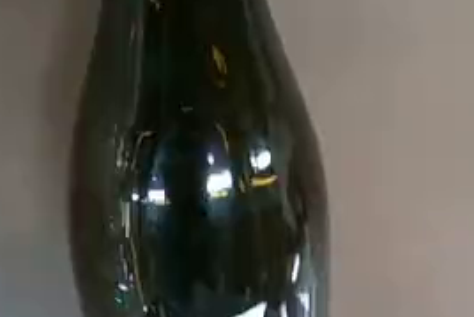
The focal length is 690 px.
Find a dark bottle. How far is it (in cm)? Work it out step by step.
Pixel: (198, 190)
Opposite edges: (73, 166), (321, 166)
Apparent size = 321 − 73 = 248 px
Real size ≈ 7.3 cm
Depth = focal length × real size / apparent size = 690 × 7.3 / 248 = 20.3 cm
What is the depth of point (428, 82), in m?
0.28
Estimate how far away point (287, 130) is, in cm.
19.5
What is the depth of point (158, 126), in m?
0.19
